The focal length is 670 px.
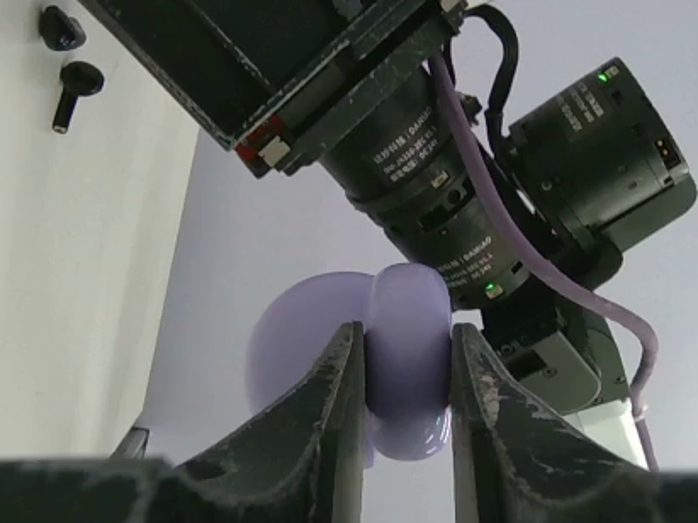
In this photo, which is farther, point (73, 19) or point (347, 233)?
point (347, 233)

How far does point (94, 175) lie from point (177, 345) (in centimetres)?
47.1

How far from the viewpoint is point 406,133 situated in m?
0.246

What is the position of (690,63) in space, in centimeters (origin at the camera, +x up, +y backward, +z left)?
(26.8, -84.4, -46.1)

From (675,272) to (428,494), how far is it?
0.454 meters

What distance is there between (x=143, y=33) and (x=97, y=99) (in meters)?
0.159

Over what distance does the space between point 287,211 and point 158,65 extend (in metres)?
0.605

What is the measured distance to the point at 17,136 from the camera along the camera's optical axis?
10.48 inches

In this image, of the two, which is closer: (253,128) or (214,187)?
(253,128)

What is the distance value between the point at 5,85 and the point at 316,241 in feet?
1.933

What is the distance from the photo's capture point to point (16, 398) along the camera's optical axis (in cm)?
33.3

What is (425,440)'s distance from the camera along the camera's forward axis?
0.144 meters

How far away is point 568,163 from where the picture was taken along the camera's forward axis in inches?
9.90

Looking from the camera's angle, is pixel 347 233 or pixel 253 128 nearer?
pixel 253 128

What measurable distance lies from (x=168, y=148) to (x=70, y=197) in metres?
0.261

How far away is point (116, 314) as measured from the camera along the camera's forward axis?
1.738ft

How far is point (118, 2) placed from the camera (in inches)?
8.20

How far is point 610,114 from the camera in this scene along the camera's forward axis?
0.244m

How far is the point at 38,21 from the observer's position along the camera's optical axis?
0.852 ft

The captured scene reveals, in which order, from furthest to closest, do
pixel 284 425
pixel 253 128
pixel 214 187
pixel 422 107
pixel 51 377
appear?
pixel 214 187 > pixel 51 377 > pixel 422 107 > pixel 253 128 > pixel 284 425

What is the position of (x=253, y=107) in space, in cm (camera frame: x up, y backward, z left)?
(5.1, -22.2, 3.1)

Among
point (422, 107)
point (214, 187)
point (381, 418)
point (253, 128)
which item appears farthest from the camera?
point (214, 187)

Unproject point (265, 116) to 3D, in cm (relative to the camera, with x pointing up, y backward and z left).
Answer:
(4.8, -22.0, 2.7)
